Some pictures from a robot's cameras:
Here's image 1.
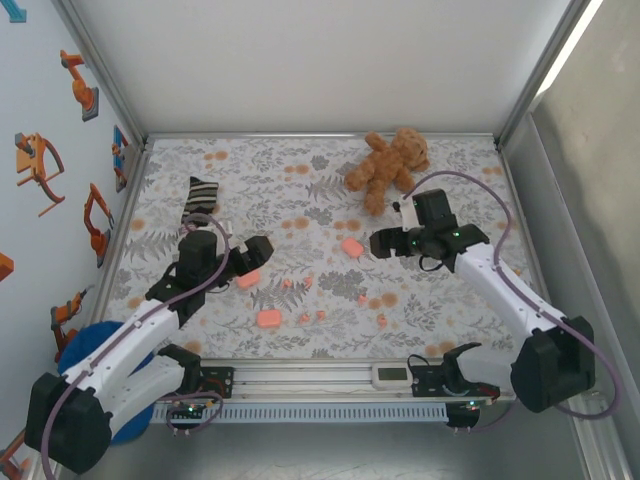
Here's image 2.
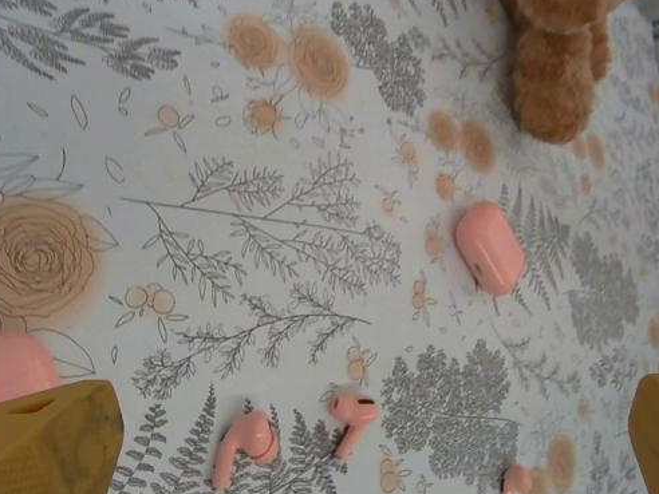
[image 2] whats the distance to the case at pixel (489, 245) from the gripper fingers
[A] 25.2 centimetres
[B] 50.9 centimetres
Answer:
A
